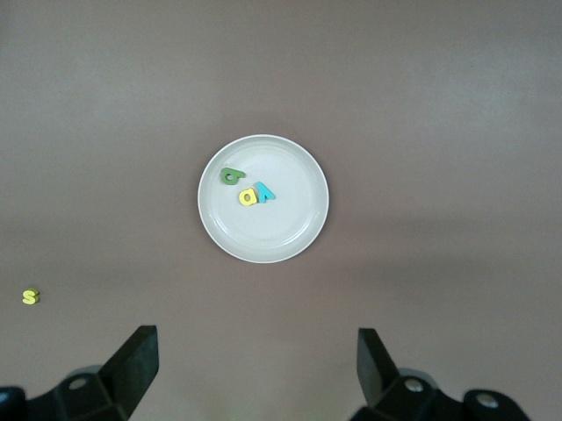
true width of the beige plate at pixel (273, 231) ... 20.0 cm
